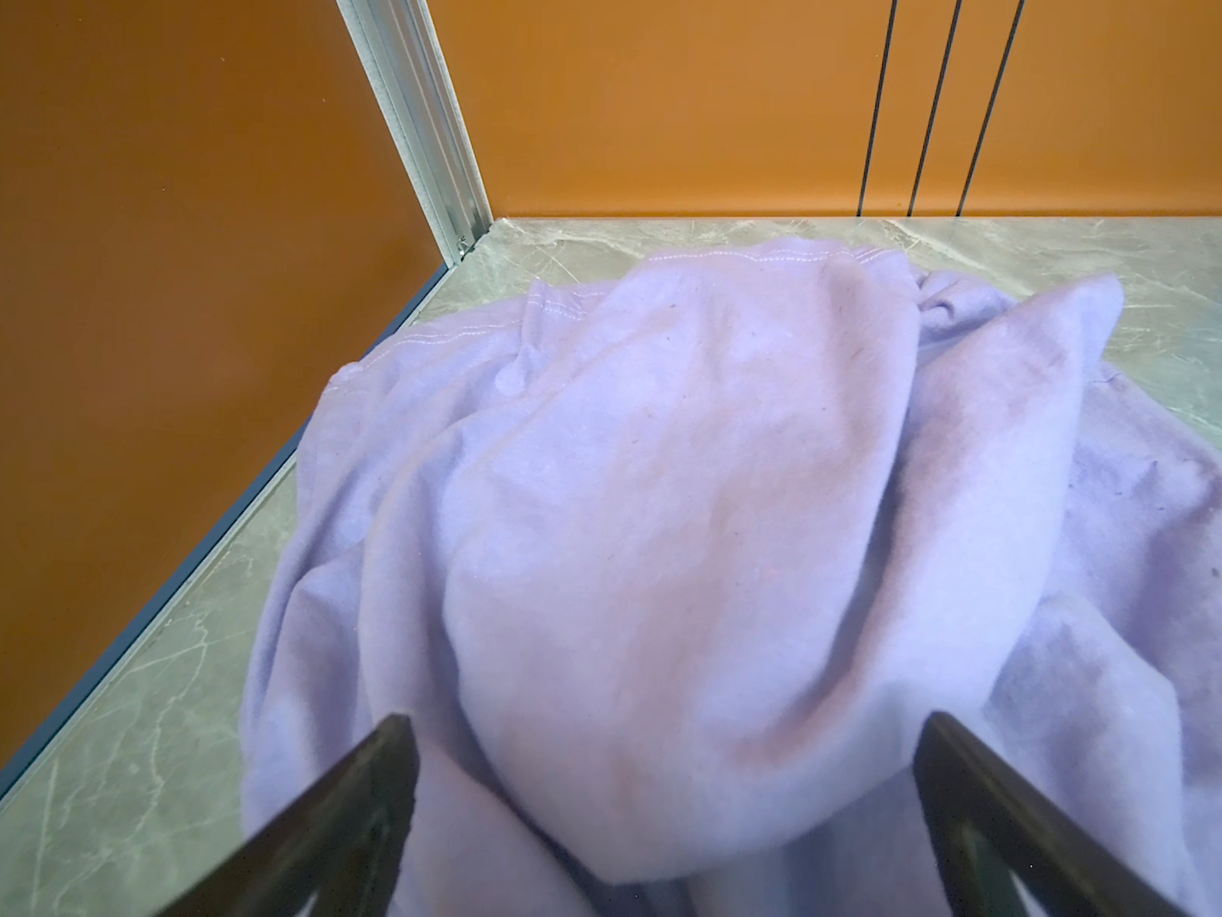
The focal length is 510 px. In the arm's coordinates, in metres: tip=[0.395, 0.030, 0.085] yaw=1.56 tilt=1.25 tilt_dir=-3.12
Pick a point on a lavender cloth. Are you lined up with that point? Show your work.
Lavender cloth: pixel (721, 510)
Where the gripper would land if lowered vertically: (674, 777)
Error right in the picture: about 0.014 m
Error up in the picture: about 0.068 m
Picture right, in the arm's axes = (cos(yaw), sin(yaw)) = (cos(1.56), sin(1.56)) = (0.011, 1.000)
Picture up, in the arm's axes = (-sin(yaw), cos(yaw)) = (-1.000, 0.011)
Move = error right * picture right + error up * picture up = 0.014 * (0.011, 1.000) + 0.068 * (-1.000, 0.011) = (-0.068, 0.015) m
Goal = tip + move = (0.395, 0.030) + (-0.068, 0.015) = (0.327, 0.045) m
Distance to move = sqrt((-0.068)^2 + 0.015^2) = 0.070 m
Lined up (within 0.02 m)? 0.070 >= 0.02, so no
